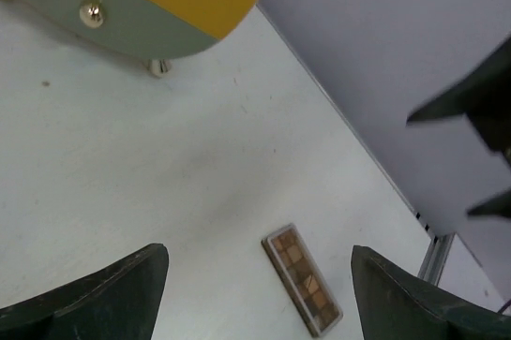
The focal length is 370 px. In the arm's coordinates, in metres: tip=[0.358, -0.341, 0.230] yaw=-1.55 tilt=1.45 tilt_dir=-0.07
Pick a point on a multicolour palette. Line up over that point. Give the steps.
Multicolour palette: at (299, 273)
Spot straight below the gripper: (109, 338)
Gap right in the picture ≈ 0.194 m
Gap up in the picture ≈ 0.099 m
Picture right, in the arm's axes = (cos(yaw), sin(yaw)) = (cos(-1.55), sin(-1.55)) = (0.021, -1.000)
Picture up, in the arm's axes = (-sin(yaw), cos(yaw)) = (1.000, 0.021)
Move = gap right * picture right + gap up * picture up = 0.194 * (0.021, -1.000) + 0.099 * (1.000, 0.021) = (0.103, -0.192) m
Goal = tip + move = (0.358, -0.341) + (0.103, -0.192) = (0.461, -0.533) m
Length of the move = sqrt(0.103^2 + (-0.192)^2) = 0.218 m
Lined up before moving (within 0.02 m)? 0.218 >= 0.02, so no
